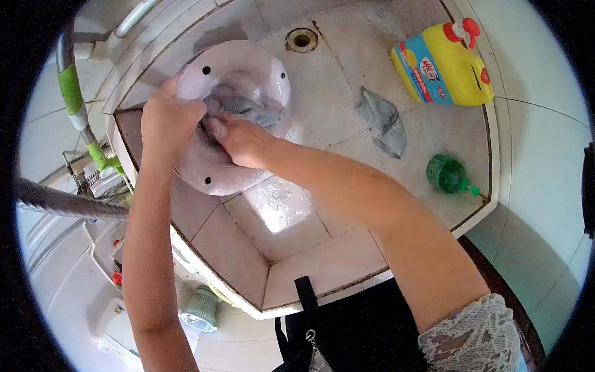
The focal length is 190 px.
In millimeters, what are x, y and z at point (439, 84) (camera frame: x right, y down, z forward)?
(239, -194, 241)

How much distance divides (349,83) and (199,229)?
0.440 metres

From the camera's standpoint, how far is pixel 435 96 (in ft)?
0.904

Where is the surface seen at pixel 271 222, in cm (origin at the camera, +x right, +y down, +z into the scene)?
(-9.1, 7.8, 47.3)

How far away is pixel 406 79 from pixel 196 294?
1651mm

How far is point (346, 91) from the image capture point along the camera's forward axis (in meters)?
0.364

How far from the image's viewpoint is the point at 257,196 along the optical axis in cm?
44.8

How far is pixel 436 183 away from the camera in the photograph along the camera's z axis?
403 mm

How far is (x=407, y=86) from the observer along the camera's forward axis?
0.345 metres

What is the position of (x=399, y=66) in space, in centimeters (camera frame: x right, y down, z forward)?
(20.3, -27.4, 31.6)

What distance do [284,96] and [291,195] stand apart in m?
0.224

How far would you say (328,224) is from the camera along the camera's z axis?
18.80 inches

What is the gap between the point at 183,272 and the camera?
1168mm

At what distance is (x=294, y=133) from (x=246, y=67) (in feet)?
0.624

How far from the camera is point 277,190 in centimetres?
44.1

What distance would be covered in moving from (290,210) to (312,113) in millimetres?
231

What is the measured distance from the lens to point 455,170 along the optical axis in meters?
0.352
